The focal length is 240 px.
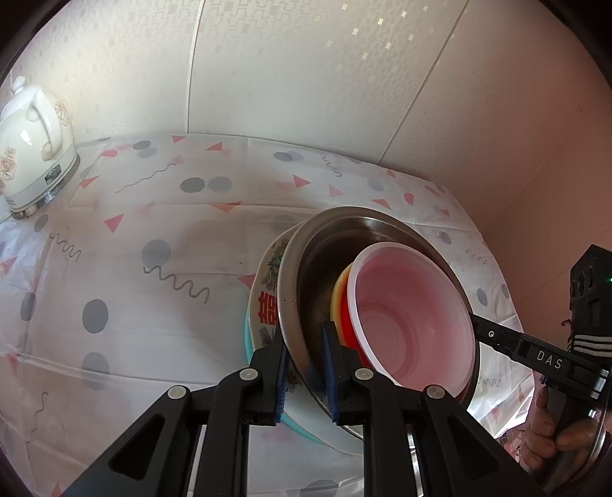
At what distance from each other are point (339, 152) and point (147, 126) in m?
0.36

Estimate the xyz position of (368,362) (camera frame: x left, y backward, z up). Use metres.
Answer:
(-0.030, -0.101, -0.045)

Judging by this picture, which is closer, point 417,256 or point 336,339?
point 336,339

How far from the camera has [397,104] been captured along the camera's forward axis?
1.112ft

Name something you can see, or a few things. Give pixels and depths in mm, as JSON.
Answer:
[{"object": "steel bowl", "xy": [318, 268], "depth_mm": 149}, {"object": "pink bowl", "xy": [413, 314], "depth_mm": 177}, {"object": "patterned bowl", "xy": [268, 283], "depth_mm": 142}, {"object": "patterned tablecloth", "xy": [153, 214], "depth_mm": 208}]

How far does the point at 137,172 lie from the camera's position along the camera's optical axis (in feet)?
0.76

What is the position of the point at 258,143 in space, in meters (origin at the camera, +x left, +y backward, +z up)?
(0.073, -0.336, 0.199)

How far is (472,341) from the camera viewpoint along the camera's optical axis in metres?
0.14

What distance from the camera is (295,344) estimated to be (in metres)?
0.10

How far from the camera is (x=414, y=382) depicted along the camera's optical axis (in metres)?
0.15

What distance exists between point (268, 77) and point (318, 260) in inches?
12.39

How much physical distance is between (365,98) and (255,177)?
25.4 centimetres

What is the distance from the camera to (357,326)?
0.363 feet

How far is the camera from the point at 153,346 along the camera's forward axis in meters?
0.15

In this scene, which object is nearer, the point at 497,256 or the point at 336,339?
the point at 336,339

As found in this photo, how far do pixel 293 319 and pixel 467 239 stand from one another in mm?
408

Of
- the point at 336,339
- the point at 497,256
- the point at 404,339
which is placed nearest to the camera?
the point at 336,339

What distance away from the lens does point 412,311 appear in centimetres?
17.7
